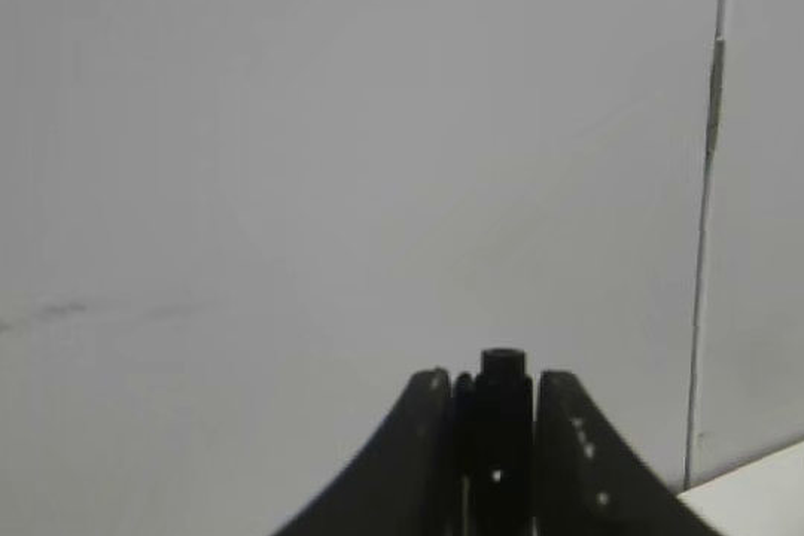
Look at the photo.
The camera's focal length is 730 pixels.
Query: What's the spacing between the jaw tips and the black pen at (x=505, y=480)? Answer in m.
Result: 0.018
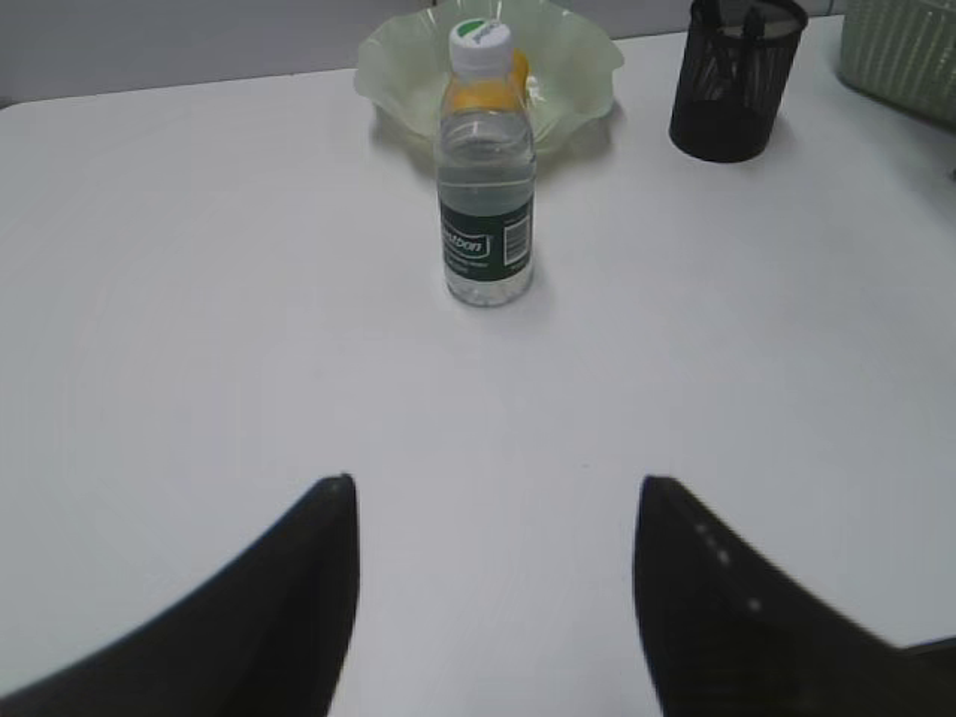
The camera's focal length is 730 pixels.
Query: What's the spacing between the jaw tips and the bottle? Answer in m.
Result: 0.311
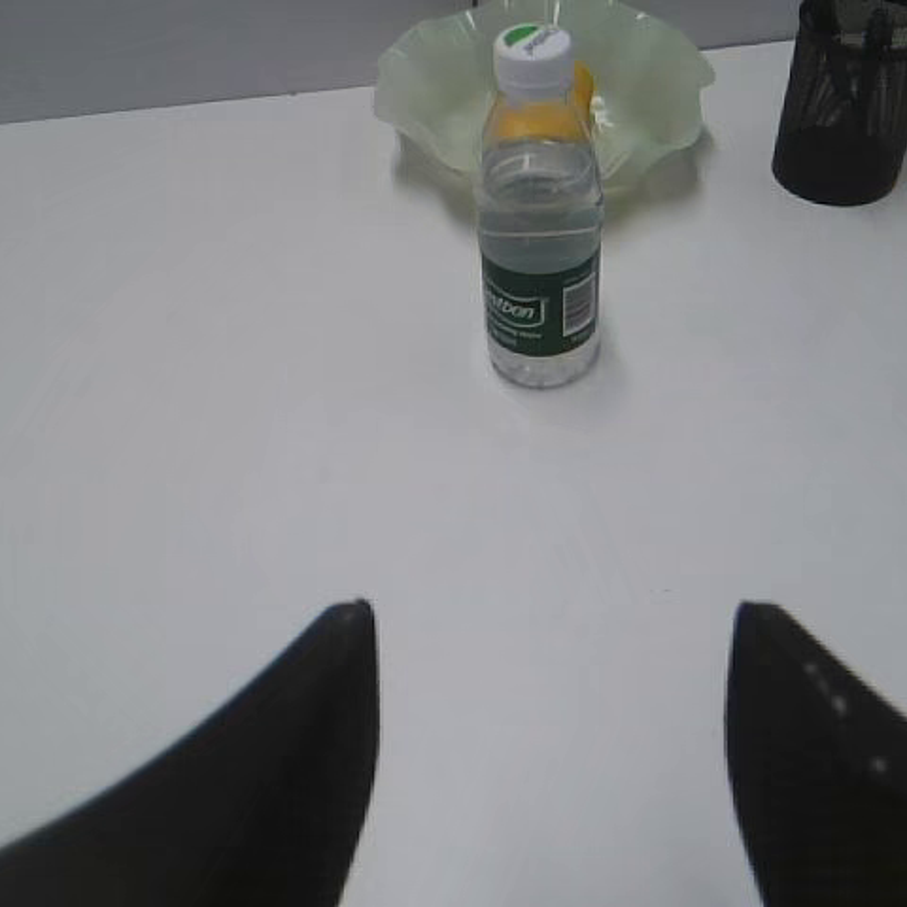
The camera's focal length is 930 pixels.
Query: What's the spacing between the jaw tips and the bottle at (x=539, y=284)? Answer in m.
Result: 0.317
